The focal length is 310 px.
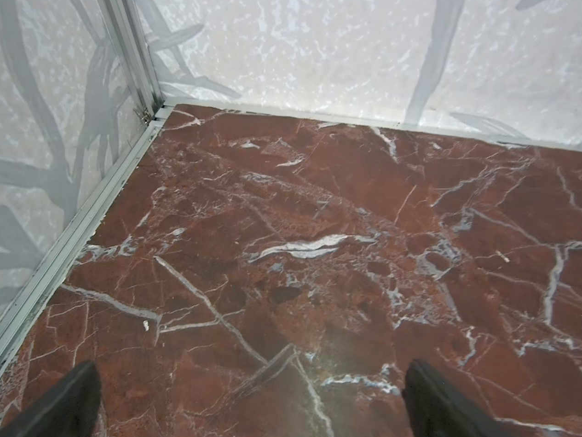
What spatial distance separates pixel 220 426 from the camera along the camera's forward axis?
222mm

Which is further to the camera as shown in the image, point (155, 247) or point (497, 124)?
point (497, 124)

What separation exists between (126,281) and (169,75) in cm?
31.0

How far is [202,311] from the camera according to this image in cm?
26.6

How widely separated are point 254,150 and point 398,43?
0.21 metres

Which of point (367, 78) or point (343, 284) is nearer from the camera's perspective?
point (343, 284)

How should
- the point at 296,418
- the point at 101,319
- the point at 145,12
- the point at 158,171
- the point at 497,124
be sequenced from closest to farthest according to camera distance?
the point at 296,418 → the point at 101,319 → the point at 158,171 → the point at 145,12 → the point at 497,124

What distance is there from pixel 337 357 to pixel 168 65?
422mm

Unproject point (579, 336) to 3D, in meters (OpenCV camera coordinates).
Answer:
(0.221, 0.084, 0.276)

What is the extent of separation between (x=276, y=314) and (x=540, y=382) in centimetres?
19.5

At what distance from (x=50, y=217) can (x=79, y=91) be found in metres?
0.15

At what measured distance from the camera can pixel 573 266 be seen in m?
0.31

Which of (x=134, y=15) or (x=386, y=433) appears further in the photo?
(x=134, y=15)

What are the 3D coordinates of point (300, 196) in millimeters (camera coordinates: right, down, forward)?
(8, -23, 344)

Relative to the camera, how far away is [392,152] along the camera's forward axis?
15.26 inches

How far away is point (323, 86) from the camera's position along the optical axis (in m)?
0.43

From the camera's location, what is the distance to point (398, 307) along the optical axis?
279mm

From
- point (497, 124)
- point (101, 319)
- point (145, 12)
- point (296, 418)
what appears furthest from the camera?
point (497, 124)

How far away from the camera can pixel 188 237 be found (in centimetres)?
30.7

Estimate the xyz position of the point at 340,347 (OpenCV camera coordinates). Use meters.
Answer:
(0.037, 0.095, 0.258)

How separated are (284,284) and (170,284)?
0.10m

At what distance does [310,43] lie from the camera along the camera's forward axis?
387mm

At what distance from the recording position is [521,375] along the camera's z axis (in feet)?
0.84
